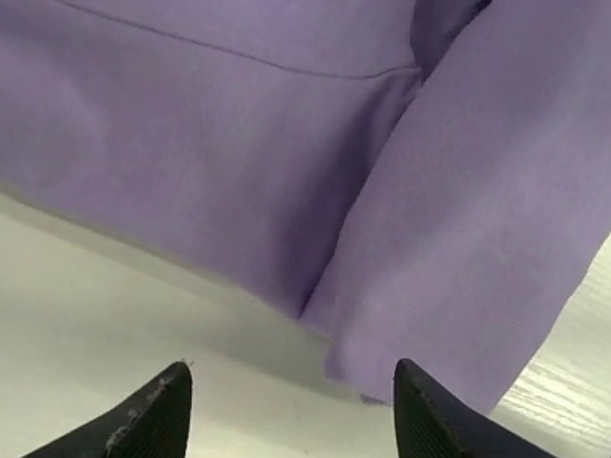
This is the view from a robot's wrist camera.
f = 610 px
> How far should I advance the hand so its fingertips are level with the lavender t-shirt near (301, 95), in m?
Roughly 0.094 m
> What left-right shift would put the TCP in line with the lavender t-shirt near (301, 95), in m?
0.004 m right
